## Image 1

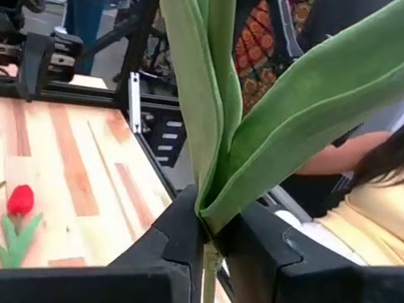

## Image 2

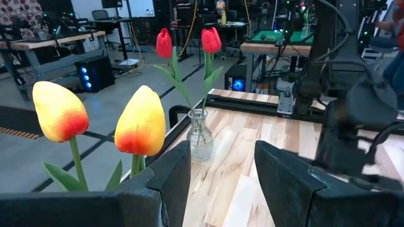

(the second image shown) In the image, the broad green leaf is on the left.
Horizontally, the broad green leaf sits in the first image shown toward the right.
